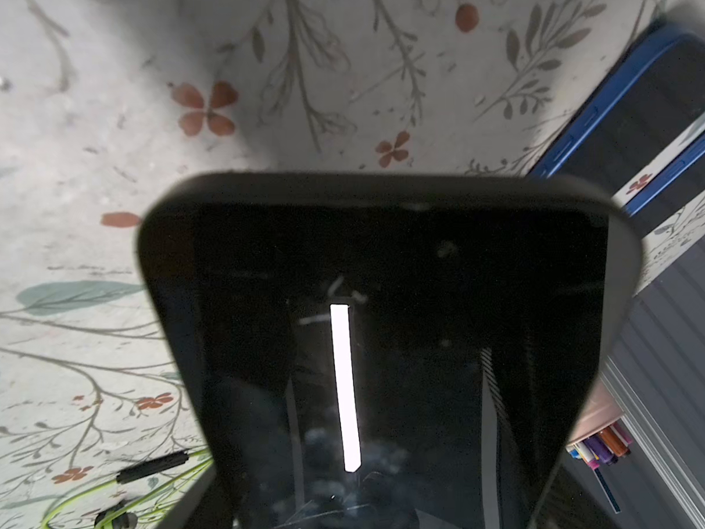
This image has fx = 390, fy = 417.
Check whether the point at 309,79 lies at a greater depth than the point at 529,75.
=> No.
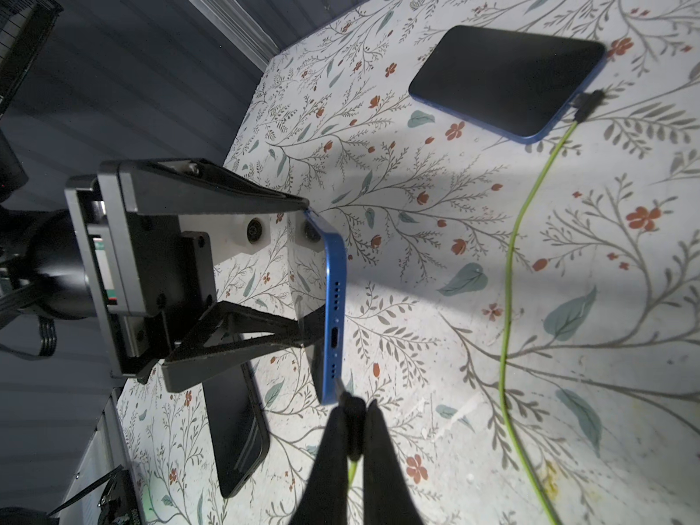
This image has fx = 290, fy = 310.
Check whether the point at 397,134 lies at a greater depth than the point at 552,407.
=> Yes.
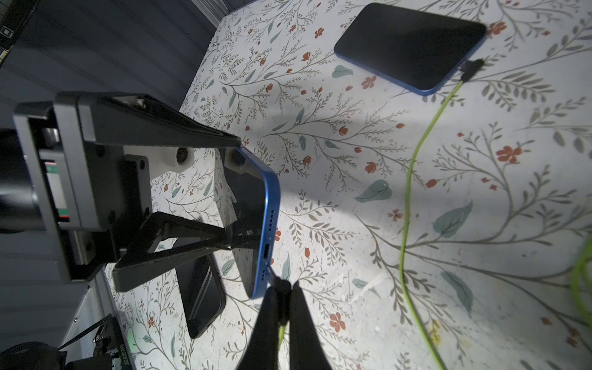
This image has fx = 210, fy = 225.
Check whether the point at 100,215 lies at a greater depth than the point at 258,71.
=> No.
